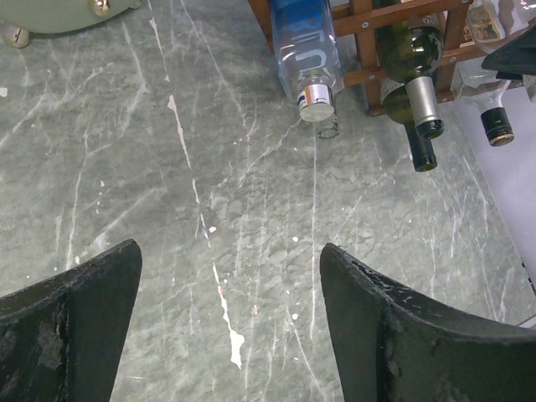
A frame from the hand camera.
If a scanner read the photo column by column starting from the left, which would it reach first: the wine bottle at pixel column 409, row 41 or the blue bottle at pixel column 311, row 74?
the blue bottle

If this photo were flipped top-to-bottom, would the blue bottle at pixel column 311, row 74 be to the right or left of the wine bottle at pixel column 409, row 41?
left

